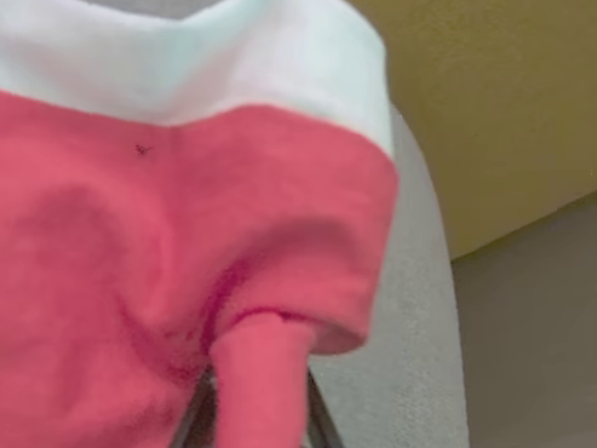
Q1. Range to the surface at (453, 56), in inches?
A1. Roughly 15.8 in from the viewpoint.

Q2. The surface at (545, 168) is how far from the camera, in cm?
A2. It's about 47.6 cm away.

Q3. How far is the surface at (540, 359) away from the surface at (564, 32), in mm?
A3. Roughly 268 mm in a straight line.

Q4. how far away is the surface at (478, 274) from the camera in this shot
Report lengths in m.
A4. Depth: 0.587 m.

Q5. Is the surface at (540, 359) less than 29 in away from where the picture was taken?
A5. Yes.

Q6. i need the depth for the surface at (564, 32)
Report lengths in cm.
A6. About 38.4 cm from the camera.

